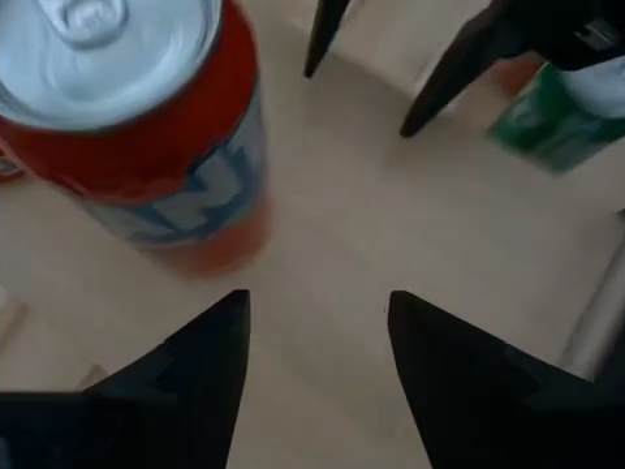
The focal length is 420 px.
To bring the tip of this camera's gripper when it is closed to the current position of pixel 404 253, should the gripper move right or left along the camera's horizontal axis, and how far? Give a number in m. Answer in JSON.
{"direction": "right", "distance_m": 0.039}

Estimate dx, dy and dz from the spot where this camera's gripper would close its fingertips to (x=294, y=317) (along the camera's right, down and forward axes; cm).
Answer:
(-1.0, 1.6, 7.3)

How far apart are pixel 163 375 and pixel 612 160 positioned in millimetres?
432

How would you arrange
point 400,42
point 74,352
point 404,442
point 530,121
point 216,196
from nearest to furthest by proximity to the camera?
point 216,196 → point 404,442 → point 530,121 → point 74,352 → point 400,42

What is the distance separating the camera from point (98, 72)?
3.13 inches

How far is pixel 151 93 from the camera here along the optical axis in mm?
78

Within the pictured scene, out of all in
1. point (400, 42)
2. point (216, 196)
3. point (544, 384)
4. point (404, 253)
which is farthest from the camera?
point (400, 42)

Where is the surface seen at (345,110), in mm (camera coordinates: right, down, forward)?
(16, -63, 214)

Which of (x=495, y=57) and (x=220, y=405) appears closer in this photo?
(x=220, y=405)

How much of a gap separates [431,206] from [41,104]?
0.165 metres

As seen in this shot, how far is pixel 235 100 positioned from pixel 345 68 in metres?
0.145

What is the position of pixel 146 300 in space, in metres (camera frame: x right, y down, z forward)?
(-0.074, 0.029, 0.182)

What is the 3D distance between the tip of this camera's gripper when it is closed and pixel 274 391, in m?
0.081

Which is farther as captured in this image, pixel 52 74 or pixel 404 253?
pixel 404 253

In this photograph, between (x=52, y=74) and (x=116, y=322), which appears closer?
(x=52, y=74)

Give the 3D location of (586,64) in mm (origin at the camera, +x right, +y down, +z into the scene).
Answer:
(124, -77, 199)

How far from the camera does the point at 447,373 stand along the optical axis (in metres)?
0.078

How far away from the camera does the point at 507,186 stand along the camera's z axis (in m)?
0.207

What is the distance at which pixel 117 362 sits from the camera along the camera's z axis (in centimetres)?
17.4

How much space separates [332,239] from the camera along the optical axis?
194 mm

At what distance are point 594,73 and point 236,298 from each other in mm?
264

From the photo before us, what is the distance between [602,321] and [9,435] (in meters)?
0.216

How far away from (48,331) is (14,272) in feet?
0.511

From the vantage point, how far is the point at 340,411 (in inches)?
6.83

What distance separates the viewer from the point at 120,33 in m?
0.081

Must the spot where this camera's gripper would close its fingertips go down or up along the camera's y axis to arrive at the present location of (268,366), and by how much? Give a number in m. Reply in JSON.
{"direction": "down", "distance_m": 0.036}

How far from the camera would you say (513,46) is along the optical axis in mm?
180
